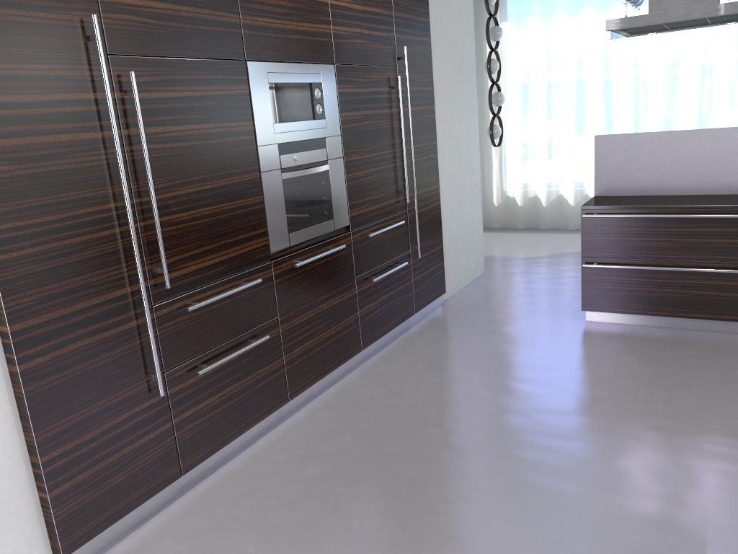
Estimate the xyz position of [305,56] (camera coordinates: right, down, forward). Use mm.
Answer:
(-346, -1209, 3509)

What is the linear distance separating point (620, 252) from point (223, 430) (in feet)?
9.54

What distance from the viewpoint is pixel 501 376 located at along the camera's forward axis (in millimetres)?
3864

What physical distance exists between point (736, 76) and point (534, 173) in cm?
234

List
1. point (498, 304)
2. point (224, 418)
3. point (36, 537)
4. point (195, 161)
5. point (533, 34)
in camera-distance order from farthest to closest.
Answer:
1. point (533, 34)
2. point (498, 304)
3. point (224, 418)
4. point (195, 161)
5. point (36, 537)

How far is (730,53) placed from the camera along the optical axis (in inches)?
261

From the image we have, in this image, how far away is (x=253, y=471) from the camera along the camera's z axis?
3049 millimetres

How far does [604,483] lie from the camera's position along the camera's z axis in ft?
8.89

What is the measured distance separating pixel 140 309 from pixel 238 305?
0.59 metres

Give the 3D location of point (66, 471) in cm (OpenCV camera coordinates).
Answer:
(-112, 72, 236)

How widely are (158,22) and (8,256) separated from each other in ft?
3.75

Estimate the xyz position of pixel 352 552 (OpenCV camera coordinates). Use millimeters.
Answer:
(-61, 1042, 2422)

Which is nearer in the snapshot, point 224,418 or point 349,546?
point 349,546

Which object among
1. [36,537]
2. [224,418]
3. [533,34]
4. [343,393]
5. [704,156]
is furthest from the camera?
[533,34]

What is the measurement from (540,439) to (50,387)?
2171 millimetres

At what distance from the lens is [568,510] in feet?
8.37

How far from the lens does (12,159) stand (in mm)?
2131

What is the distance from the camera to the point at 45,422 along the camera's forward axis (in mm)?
2280

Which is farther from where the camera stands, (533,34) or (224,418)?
(533,34)

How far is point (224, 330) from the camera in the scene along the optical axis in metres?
3.06

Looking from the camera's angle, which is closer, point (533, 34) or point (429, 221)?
point (429, 221)

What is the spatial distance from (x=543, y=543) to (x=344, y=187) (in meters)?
2.32

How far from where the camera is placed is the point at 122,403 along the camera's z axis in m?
2.56
